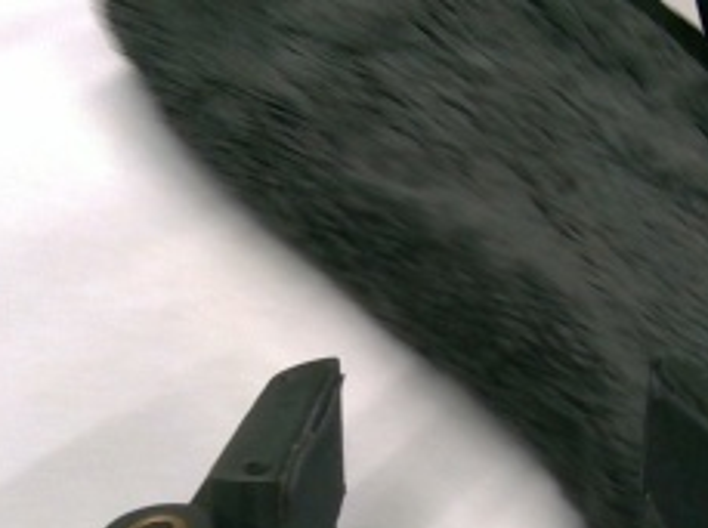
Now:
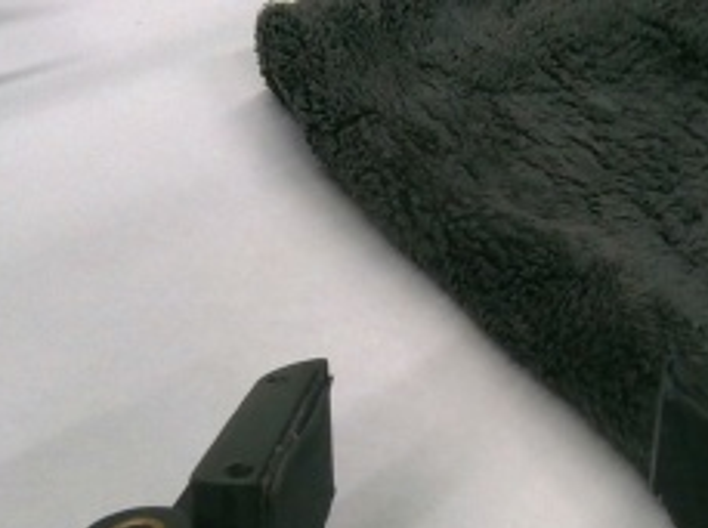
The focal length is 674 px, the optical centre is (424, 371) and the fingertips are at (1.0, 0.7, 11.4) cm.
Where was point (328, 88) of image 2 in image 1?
[170, 61]
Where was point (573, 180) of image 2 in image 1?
[444, 145]
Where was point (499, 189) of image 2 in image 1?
[364, 159]
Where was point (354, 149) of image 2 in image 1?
[207, 125]
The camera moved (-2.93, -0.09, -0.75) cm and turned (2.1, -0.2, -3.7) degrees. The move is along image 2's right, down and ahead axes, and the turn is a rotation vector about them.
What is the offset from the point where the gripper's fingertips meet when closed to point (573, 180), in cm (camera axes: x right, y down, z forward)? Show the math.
Match in image 1: (444, 145)
Lens distortion: small
Without the rotation = (444, 145) rotated by (-2.1, 0.2, 3.7) degrees = (460, 174)
Disparity in x = 460 − 573 = -113 px
Pixels from centre = 460 − 424 = 36 px
Depth = (focal length × move right − pixels from centre × move ahead) / disparity = (674 × (-2.93) − 36 × (-0.75)) / (-113) = (-1974.82 − (-27)) / (-113) = -1947.82 / (-113) = 17.2 cm
Right of the camera = (x − centre x) × depth / focal length = (573 − 424) × 17.2 / 674 = 3.8 cm
Down from the camera = (y − centre y) × depth / focal length = (180 − 371) × 17.2 / 674 = -4.9 cm
From the fingertips = (right, down, depth) − fingertips = (3.8, -4.9, 17.2) − (1.0, 0.7, 11.4) = (2.8, -5.6, 5.8) cm
Is that point where the fingertips would close? no
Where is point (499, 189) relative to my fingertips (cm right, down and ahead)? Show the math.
Match in image 1: (364, 159)
Lens distortion: small
Without the rotation = (364, 159) rotated by (-2.1, 0.2, 3.7) degrees = (380, 183)
Disparity in x = 380 − 499 = -119 px
Pixels from centre = 380 − 424 = -44 px
Depth = (focal length × move right − pixels from centre × move ahead) / disparity = (674 × (-2.93) − (-44) × (-0.75)) / (-119) = (-1974.82 − 33) / (-119) = -2007.82 / (-119) = 16.9 cm
Right of the camera = (x − centre x) × depth / focal length = (499 − 424) × 16.9 / 674 = 1.9 cm
Down from the camera = (y − centre y) × depth / focal length = (189 − 371) × 16.9 / 674 = -4.6 cm
From the fingertips = (right, down, depth) − fingertips = (1.9, -4.6, 16.9) − (1.0, 0.7, 11.4) = (0.9, -5.3, 5.5) cm
Is that point where the fingertips would close? no
